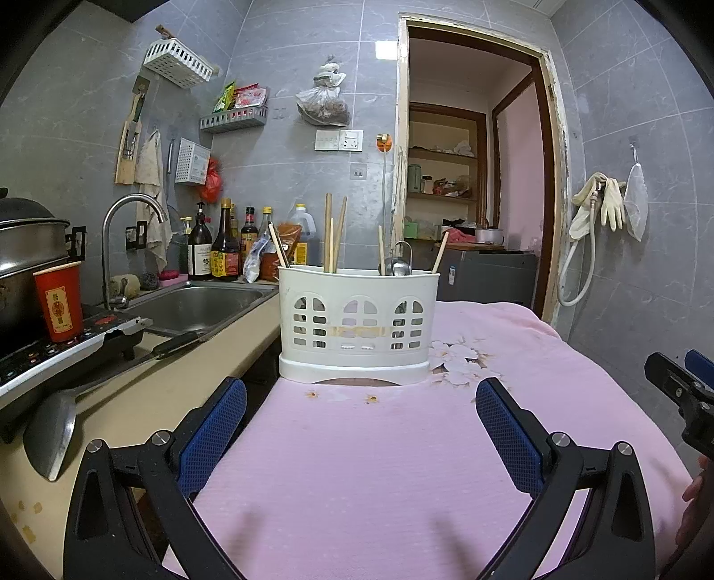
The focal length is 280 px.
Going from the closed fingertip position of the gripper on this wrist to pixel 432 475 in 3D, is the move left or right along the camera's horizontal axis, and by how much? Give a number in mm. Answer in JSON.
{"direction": "right", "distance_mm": 56}

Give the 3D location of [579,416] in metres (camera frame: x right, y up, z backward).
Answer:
(0.254, -0.133, -0.217)

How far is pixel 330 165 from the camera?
0.896 m

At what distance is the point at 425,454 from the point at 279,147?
3.431 feet

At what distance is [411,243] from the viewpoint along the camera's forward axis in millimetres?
2237

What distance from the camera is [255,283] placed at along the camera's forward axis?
0.765 m

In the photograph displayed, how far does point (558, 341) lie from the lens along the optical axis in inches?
16.99

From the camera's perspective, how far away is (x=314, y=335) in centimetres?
29.5

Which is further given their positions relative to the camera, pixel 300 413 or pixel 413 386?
pixel 413 386

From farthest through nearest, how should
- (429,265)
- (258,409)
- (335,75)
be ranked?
(429,265), (335,75), (258,409)

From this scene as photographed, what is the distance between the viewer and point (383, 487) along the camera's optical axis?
0.530 ft

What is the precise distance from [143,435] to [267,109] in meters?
1.124

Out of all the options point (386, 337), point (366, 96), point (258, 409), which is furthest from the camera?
point (366, 96)

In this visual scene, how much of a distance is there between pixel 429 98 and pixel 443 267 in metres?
1.578

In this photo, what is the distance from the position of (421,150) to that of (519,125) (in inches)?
35.02

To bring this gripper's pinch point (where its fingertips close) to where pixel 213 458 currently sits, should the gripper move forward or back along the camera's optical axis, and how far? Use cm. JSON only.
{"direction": "back", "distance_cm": 5.6}

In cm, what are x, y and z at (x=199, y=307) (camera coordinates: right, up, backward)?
(-48.9, -1.9, -74.0)

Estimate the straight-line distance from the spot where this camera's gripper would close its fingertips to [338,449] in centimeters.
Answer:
11.4

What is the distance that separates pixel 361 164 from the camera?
892 mm

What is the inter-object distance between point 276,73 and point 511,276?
4.961 feet

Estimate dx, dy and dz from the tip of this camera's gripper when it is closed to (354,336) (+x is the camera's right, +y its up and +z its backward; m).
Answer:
(-0.005, -0.003, -0.163)

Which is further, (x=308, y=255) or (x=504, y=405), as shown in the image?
(x=308, y=255)

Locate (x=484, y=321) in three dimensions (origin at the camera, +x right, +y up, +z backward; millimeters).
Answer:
(270, -43, -544)

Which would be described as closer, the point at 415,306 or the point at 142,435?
the point at 142,435

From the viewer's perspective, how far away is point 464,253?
129.2 cm

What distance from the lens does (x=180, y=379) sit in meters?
0.260

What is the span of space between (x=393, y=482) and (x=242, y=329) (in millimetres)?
356
